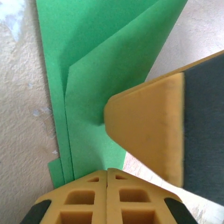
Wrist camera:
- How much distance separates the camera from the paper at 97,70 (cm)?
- 8.1 cm
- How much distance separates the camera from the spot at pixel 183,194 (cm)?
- 17.7 cm
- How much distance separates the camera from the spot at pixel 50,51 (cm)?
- 6.5 cm
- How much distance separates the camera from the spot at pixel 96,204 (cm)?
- 6.1 cm
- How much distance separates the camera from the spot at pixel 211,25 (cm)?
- 16.7 cm
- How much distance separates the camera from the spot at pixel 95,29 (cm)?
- 7.8 cm
